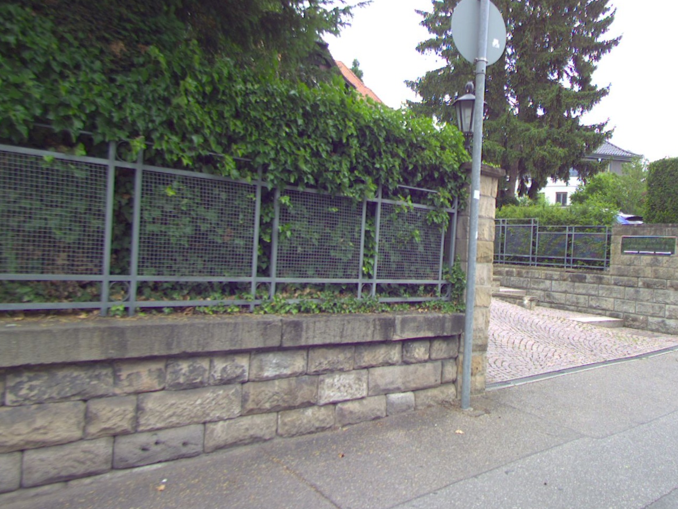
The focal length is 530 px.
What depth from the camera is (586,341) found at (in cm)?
767

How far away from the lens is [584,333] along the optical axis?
26.4ft

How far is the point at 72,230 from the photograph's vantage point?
3.12m

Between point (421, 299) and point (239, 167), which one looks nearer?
point (239, 167)

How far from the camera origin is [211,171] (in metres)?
3.58

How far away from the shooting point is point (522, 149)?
76.3 feet

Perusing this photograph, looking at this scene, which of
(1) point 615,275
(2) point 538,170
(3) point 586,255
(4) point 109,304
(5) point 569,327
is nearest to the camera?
(4) point 109,304

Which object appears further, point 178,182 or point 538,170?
point 538,170

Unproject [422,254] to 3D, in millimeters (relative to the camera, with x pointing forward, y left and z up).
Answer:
(4733, -767, 3)

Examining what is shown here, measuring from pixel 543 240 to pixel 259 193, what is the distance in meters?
9.29

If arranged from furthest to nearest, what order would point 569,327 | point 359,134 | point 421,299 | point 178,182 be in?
point 569,327
point 421,299
point 359,134
point 178,182

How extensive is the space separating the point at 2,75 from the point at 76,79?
0.34 m

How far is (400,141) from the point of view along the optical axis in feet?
14.4

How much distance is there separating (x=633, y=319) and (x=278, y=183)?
8.57 metres

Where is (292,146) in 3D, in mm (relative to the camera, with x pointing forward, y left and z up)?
(3818, 325, 743)

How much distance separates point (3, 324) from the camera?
9.03 feet

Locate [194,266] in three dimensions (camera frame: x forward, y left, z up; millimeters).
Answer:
(3579, 950, -76)

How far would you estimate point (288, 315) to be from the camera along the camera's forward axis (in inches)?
146

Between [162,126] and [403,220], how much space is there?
2055mm

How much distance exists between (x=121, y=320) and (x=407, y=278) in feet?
7.62

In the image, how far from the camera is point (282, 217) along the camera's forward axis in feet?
12.8

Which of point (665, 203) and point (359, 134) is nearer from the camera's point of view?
point (359, 134)

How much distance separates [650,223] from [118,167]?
370 inches
